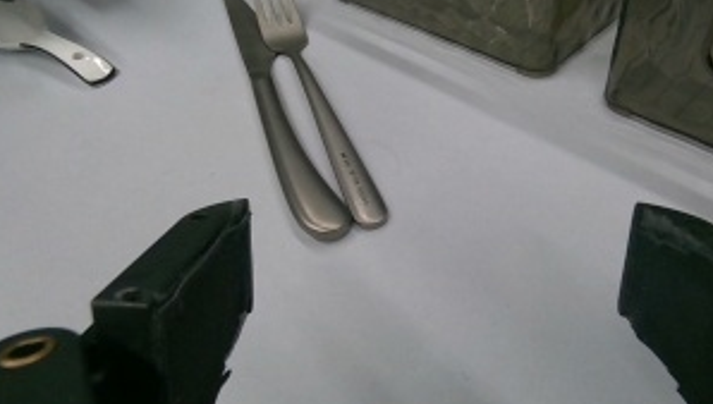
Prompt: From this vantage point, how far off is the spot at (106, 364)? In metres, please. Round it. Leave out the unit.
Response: 0.07

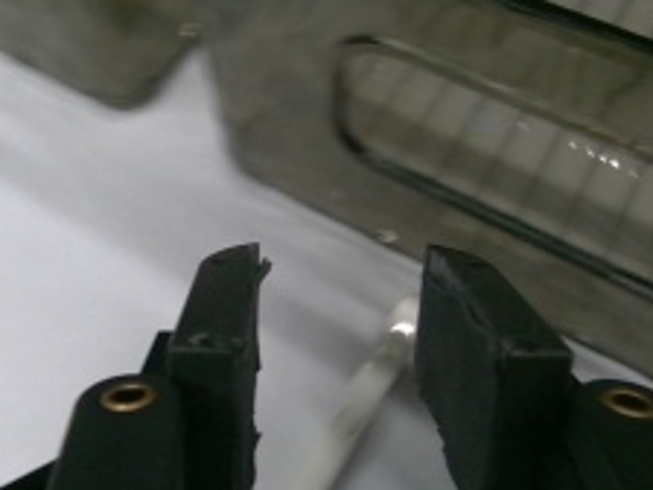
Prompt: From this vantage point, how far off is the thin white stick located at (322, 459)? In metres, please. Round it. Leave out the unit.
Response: 0.12

